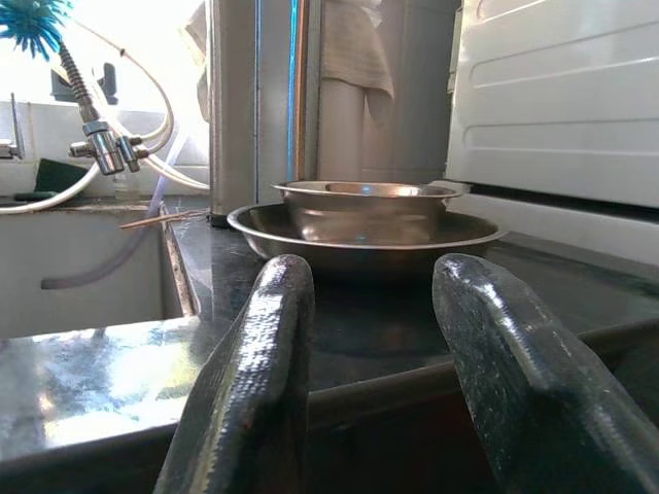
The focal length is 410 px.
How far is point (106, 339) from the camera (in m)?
0.18
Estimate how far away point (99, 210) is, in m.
0.54
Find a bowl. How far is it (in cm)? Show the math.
Location: (360, 213)
Endpoints: (290, 211), (442, 215)
Apparent size = sqrt((442 - 290)**2 + (215 - 211)**2) = 152 px
Physical size ~ 11.5 cm
Distance from the camera = focal length * physical size / apparent size = 410 * 11.5 / 152 = 31.0 cm
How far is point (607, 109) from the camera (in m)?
0.42
